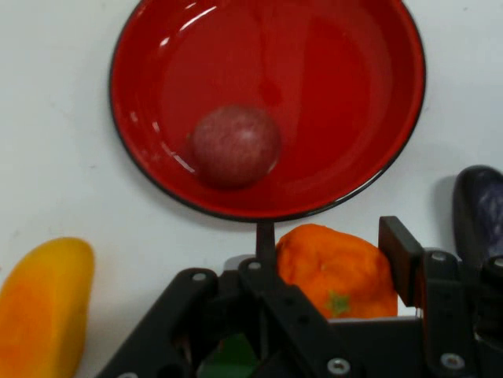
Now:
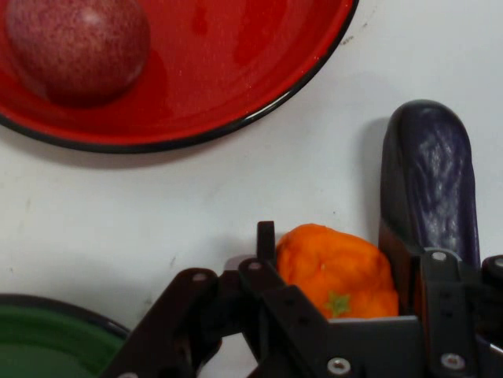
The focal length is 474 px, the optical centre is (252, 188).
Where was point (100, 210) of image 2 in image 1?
hidden
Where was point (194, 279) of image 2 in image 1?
on the gripper
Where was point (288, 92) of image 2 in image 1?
[382, 169]
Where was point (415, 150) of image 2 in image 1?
[477, 202]
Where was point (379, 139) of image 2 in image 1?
[447, 193]
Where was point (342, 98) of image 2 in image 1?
[416, 165]
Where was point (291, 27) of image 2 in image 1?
[374, 118]
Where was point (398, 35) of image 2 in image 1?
[451, 114]
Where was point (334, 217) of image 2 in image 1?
hidden
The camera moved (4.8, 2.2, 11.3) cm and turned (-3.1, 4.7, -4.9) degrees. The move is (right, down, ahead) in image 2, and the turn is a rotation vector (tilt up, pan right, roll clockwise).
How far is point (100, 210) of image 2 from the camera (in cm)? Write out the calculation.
Same point in image 1: hidden, so can't triangulate
Depth by eye ≈ 24.2 cm
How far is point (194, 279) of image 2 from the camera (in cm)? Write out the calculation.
Same point in image 1: it moves with the camera, so can't triangulate
Depth by eye ≈ 13.9 cm
